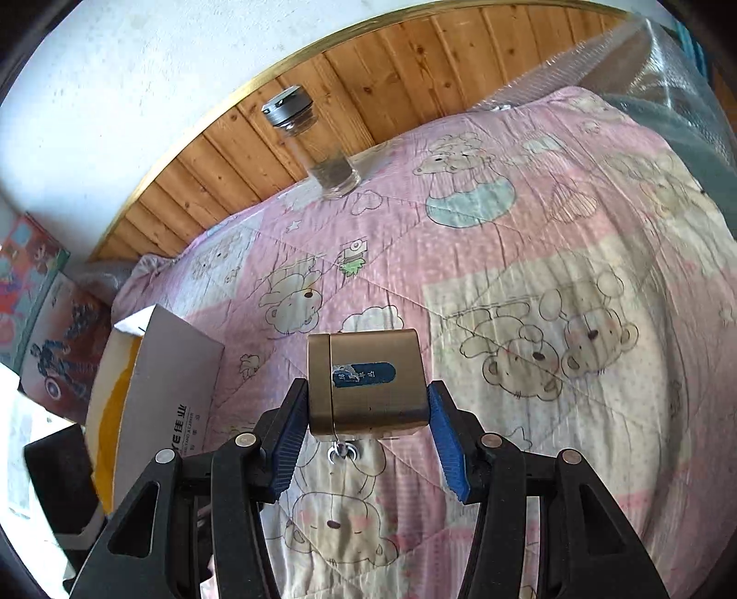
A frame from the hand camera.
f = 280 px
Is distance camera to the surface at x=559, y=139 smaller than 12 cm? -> no
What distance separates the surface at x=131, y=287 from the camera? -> I'd estimate 62.8 cm.
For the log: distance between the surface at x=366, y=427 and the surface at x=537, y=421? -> Approximately 13.6 cm.
